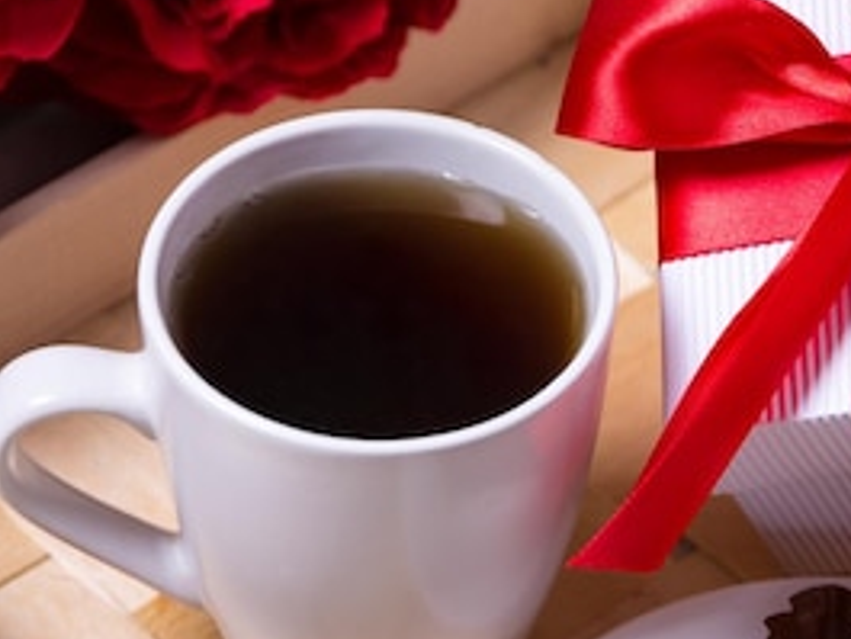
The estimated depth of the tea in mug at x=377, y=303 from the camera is 81.8 centimetres.
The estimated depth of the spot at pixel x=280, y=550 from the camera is 79.9 centimetres.
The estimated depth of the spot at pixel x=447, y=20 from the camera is 95.3 centimetres.
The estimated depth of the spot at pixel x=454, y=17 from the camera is 96.7 centimetres.
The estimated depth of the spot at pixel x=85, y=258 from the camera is 91.4 centimetres.
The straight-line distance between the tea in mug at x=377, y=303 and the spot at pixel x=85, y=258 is 12.0 centimetres.
